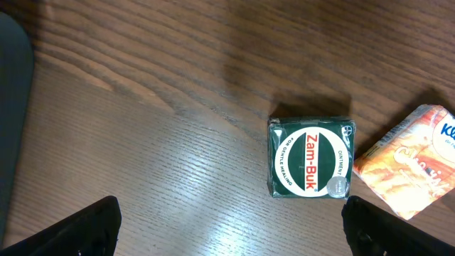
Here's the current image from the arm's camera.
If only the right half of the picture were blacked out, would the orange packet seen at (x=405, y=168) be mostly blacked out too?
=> Yes.
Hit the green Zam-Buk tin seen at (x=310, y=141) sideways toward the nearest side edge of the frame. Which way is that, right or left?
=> Right.
